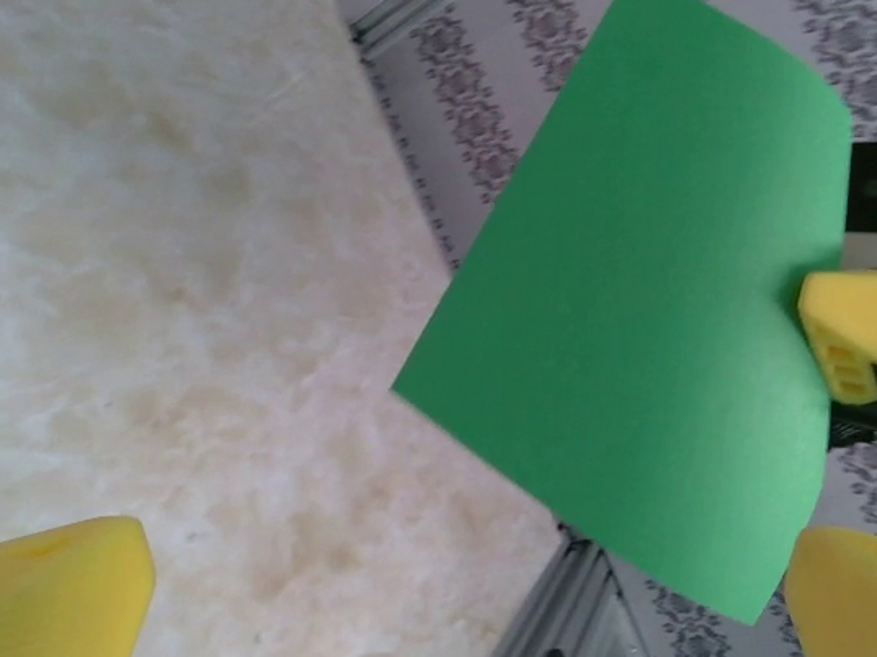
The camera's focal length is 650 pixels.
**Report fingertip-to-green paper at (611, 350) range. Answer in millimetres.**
116

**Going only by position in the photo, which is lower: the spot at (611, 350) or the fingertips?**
the fingertips

